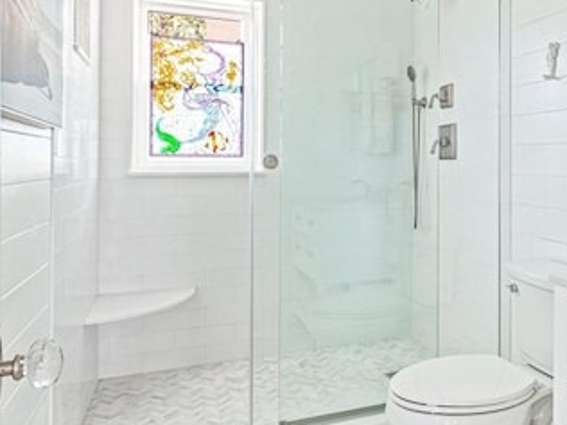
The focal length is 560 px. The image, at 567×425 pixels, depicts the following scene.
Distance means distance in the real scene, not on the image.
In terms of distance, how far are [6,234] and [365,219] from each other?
1.41 m

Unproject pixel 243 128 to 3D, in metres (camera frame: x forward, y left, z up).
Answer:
(3.51, 0.23, 0.52)

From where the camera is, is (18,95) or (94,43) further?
(94,43)

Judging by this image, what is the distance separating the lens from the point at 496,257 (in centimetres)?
252

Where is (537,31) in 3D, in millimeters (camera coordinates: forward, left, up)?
(2176, -1062, 762)

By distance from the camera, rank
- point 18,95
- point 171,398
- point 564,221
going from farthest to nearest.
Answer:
point 171,398 → point 564,221 → point 18,95

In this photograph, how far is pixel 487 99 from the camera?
252cm

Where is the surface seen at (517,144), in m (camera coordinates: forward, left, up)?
(2.35, -1.04, 0.30)

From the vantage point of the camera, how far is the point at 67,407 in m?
2.28

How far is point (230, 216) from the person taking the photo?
133 inches

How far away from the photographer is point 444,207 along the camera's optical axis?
2.68 metres

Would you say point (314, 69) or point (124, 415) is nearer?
point (314, 69)

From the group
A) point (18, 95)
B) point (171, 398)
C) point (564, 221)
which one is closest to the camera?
point (18, 95)

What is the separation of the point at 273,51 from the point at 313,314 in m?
1.11

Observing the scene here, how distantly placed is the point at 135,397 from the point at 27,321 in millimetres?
1432

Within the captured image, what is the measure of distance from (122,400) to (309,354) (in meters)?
1.04

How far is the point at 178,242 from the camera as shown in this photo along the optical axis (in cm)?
334

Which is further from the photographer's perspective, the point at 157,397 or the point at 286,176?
the point at 157,397

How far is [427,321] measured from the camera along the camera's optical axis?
2.61m

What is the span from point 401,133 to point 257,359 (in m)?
1.24

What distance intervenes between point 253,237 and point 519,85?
1.32 meters

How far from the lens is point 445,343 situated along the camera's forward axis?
284cm

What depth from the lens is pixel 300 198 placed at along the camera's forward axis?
2.38 metres
